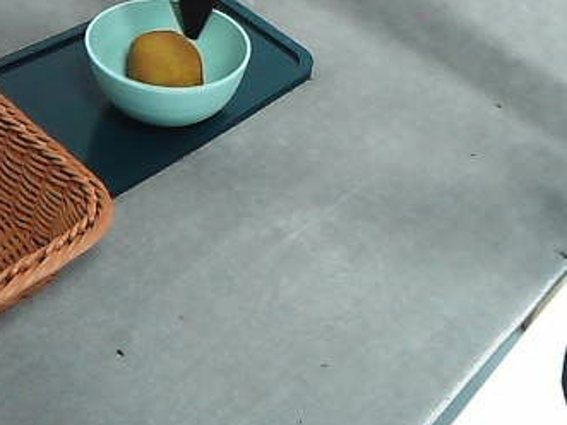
Judging from the image, how far is the yellowish fruit at (163, 57) from the surface at (310, 137)?
Answer: About 13.0 cm.
Judging from the image, how far is the bowl at (117, 47) from the surface at (458, 81)?
Answer: About 29.8 cm.
Judging from the image, how far is the surface at (300, 285) from the surface at (17, 218)?
Answer: About 18.7 cm.
Judging from the image, how far is the surface at (233, 144) from the surface at (38, 74)?
Answer: About 16.5 cm.
For this image, determine the depth of the yellowish fruit at (163, 57).
Answer: About 56.6 cm.
Give me the depth of the surface at (233, 144).
Answer: About 59.1 cm.
So how far away from us is the bowl at (117, 47) in this picture?
Answer: About 59.4 cm.
